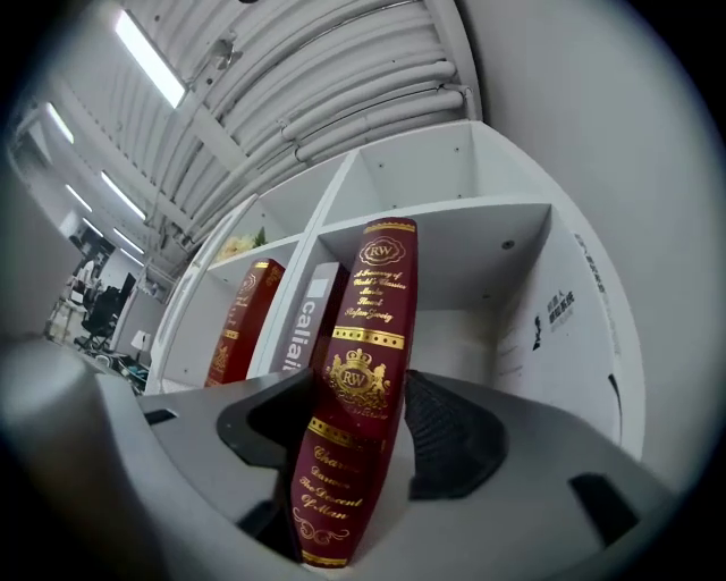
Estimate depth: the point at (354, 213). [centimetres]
30.0
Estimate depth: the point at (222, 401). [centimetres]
4.1
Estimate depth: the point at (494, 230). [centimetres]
14.7
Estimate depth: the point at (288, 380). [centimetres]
6.9
